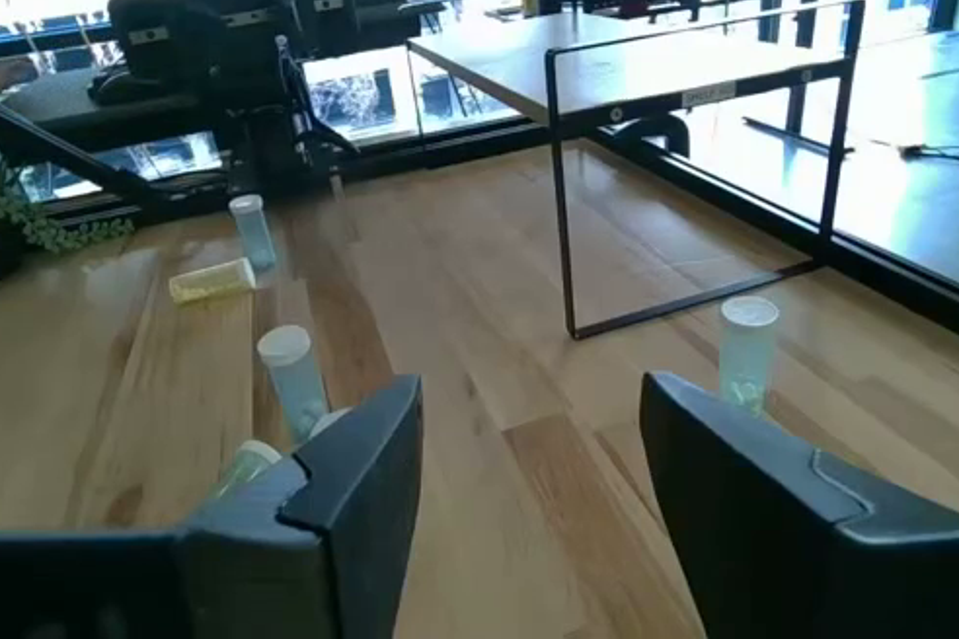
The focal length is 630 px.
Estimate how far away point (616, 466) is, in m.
0.31
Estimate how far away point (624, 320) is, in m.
0.42
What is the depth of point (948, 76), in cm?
376.4
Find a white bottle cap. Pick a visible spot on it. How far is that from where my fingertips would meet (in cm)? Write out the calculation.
Where the fingertips would meet: pixel (544, 396), depth ≈ 10.9 cm
White bottle cap: pixel (285, 343), depth ≈ 33.2 cm
Forward = object depth - fingertip depth = 33.2 - 10.9 = 22.3 cm
Right of the fingertips ≈ -11.5 cm
Down from the fingertips ≈ 1.1 cm
Distance = sqrt(forward^2 + right^2 + down^2) = sqrt(22.3^2 + (-11.5)^2 + 1.1^2) = 25.1 cm
